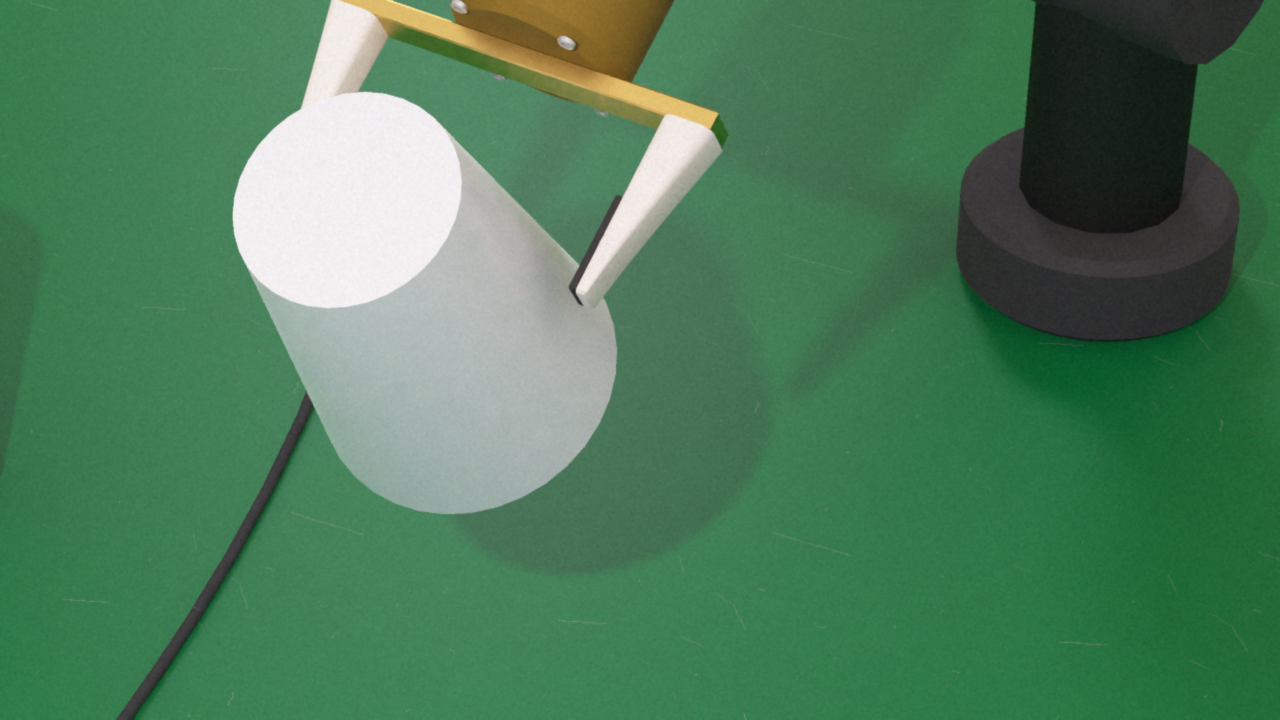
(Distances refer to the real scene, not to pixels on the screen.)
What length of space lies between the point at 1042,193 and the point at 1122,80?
6.1 cm

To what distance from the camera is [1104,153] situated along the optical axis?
1.250 metres

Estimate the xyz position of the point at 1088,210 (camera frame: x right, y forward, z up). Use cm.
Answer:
(15.8, 126.6, 5.3)

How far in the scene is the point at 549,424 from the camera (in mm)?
988

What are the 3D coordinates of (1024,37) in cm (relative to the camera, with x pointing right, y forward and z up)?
(15.4, 144.1, 12.9)

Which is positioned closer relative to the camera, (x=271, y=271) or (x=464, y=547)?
(x=271, y=271)

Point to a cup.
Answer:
(420, 306)

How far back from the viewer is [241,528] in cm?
118.3

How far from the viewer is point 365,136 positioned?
93.2cm

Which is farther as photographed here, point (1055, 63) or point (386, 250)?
point (1055, 63)

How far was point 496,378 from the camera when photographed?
96.0 centimetres

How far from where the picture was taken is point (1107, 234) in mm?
1270

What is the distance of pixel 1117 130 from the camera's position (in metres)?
1.245

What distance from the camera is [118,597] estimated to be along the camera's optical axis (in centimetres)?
116.1

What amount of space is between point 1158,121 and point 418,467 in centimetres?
37.2

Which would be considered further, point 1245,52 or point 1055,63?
point 1245,52

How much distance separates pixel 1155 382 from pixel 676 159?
1.141 ft

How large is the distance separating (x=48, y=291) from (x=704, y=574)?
28.0cm
